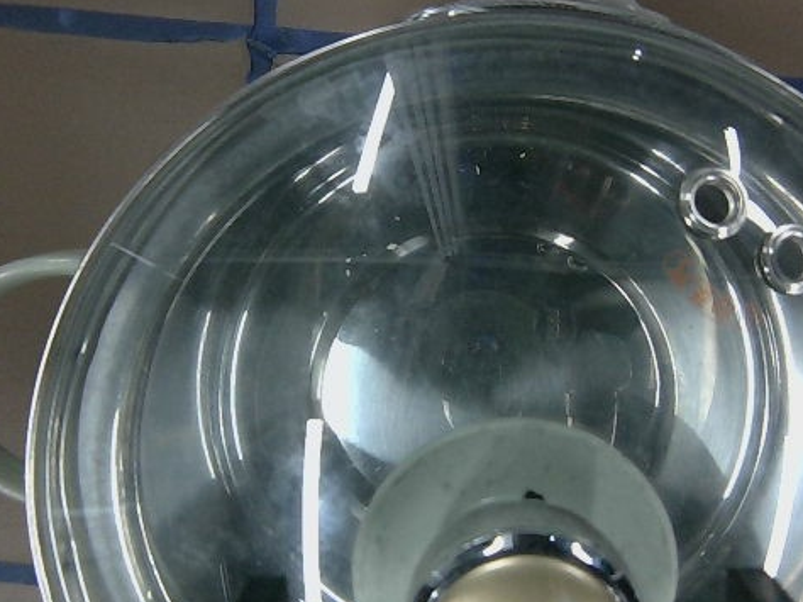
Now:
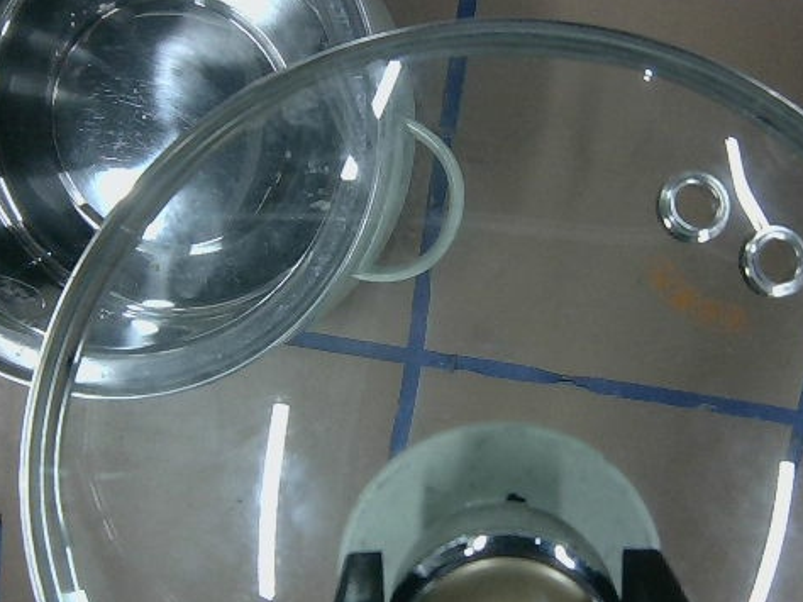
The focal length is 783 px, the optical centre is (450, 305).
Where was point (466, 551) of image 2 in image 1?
moved
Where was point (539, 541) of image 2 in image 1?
moved
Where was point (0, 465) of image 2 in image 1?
out of view
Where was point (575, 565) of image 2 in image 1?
moved
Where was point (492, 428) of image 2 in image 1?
moved
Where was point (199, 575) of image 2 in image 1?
out of view
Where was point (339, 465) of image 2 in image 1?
out of view
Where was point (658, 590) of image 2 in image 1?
on the gripper
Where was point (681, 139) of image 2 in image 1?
out of view
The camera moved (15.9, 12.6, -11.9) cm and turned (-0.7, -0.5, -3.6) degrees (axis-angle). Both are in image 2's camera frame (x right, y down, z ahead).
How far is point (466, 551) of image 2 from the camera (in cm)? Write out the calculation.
Match in image 1: it moved, so can't triangulate
Estimated depth: about 13.8 cm
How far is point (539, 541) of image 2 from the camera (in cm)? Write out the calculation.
Match in image 1: it moved, so can't triangulate
Estimated depth: about 13.9 cm
